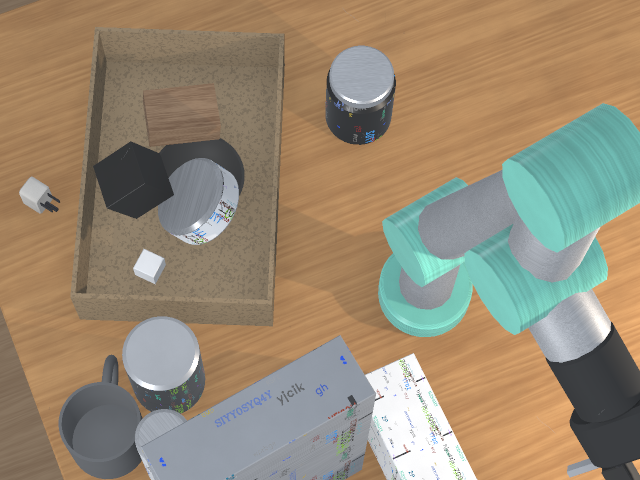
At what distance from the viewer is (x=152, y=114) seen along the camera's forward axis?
163.4cm

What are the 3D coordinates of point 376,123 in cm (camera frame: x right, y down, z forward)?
(5.9, -12.2, 165.0)

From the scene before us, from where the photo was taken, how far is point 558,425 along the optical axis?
1596 millimetres

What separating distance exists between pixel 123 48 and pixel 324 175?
10.10 inches

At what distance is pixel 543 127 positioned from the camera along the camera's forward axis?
170.9 cm

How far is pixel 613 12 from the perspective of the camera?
5.768 ft

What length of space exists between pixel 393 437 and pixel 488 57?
475mm

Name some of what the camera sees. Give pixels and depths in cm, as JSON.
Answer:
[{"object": "block", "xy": [181, 114], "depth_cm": 163.7}, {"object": "can", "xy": [164, 364], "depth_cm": 149.8}]

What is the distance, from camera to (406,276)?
1.548 m

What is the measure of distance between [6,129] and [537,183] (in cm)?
82.3

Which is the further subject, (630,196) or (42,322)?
(42,322)

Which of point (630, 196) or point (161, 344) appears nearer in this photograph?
point (630, 196)

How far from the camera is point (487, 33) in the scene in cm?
174.7

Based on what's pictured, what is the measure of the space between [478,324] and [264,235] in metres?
0.243

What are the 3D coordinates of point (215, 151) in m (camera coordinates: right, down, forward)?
(-0.111, -0.094, 1.676)

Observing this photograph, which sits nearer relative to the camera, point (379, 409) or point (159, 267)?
point (379, 409)

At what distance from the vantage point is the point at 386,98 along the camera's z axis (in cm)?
162.0

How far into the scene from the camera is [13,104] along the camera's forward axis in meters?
1.709
